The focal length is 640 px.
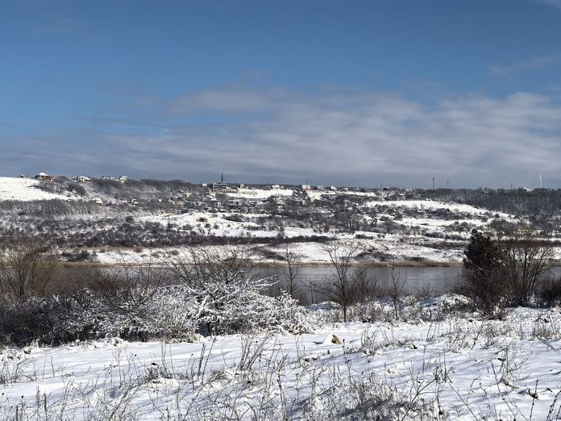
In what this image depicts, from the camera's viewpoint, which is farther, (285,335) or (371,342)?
(285,335)

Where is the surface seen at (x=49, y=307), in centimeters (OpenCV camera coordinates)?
(-529, 223, 1485)

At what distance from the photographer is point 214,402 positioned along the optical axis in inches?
214

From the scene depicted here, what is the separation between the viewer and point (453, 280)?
1698 inches

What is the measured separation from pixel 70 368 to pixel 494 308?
1319cm

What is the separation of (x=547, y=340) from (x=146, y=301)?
8281 millimetres

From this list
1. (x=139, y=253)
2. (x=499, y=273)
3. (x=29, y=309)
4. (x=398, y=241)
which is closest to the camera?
(x=29, y=309)

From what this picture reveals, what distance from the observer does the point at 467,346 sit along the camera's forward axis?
27.4 ft

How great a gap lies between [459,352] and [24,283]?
18570mm

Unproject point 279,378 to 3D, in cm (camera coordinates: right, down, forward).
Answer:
(-1, 161, 612)

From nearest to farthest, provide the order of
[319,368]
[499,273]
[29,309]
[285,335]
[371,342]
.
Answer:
[319,368] → [371,342] → [285,335] → [29,309] → [499,273]

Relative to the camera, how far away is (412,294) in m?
27.1

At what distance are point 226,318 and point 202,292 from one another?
0.86 meters

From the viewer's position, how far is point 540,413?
15.5 feet

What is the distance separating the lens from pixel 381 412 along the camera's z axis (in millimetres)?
4822

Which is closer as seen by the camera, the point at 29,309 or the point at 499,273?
the point at 29,309

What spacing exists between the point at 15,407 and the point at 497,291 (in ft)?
53.6

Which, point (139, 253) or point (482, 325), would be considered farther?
point (139, 253)

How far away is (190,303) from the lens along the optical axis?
1361cm

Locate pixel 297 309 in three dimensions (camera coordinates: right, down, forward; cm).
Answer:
(41, 229, 1481)

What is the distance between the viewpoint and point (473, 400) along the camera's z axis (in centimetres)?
520

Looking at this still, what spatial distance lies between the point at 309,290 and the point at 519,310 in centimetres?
1391

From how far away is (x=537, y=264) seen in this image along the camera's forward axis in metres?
24.2
